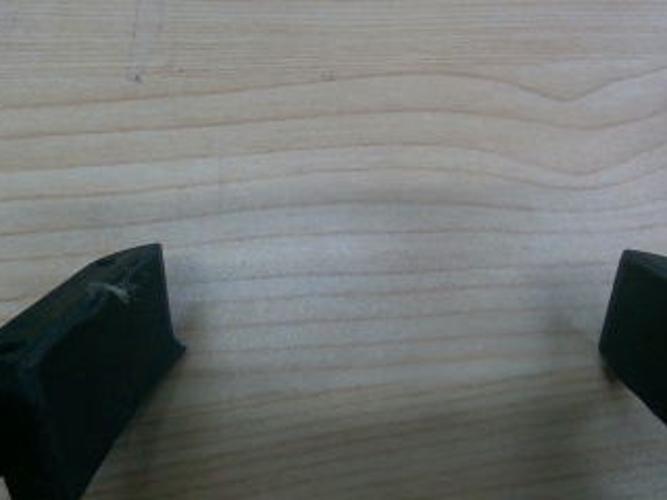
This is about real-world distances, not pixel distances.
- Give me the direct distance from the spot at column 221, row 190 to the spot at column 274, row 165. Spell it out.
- Fifteen millimetres
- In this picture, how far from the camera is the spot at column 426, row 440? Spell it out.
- Eighty-nine millimetres
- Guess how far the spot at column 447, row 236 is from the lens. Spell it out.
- One hundred eight millimetres
